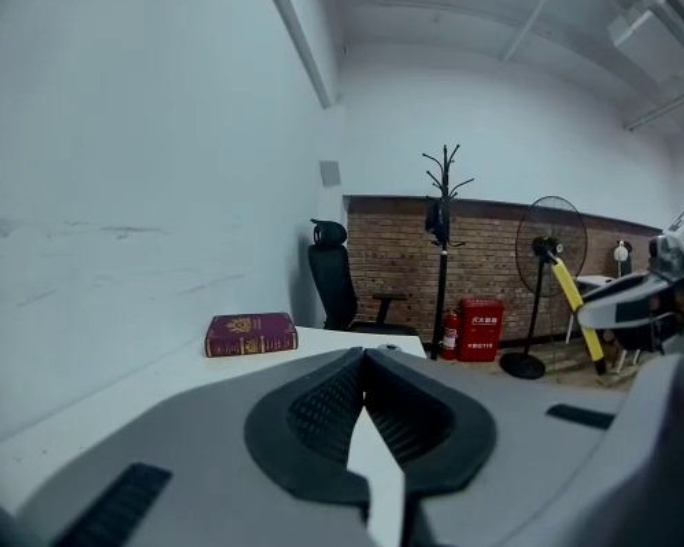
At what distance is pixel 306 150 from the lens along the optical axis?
1.220 m

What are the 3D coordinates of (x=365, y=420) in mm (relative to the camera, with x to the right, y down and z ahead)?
(34, 249, 316)

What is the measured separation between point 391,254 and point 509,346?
167.0 cm

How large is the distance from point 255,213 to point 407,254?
1441mm

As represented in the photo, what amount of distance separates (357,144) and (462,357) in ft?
7.166

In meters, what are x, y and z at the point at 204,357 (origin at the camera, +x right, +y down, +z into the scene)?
(-0.340, 0.213, 0.463)

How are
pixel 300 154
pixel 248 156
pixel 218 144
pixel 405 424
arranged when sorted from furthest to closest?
pixel 300 154 → pixel 248 156 → pixel 218 144 → pixel 405 424

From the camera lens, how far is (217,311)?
621 mm

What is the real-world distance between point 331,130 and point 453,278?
1.740m

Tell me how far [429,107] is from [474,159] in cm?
65.2

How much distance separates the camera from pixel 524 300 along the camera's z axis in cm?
171.3

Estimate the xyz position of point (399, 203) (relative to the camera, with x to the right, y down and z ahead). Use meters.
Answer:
(0.530, -0.645, 1.791)

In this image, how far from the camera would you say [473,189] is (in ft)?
4.952

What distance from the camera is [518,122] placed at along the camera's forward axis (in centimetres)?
129.2

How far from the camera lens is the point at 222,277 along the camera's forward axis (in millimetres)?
642

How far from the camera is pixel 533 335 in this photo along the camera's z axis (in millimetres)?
1733

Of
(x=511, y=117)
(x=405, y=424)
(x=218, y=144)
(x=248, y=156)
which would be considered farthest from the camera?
(x=511, y=117)

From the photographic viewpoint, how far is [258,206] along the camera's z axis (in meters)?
0.803

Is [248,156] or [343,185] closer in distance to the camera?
[248,156]

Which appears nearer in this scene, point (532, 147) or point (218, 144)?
point (218, 144)

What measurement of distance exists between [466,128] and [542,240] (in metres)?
1.219

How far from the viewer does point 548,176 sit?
1.325 m

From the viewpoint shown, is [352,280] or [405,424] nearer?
[405,424]
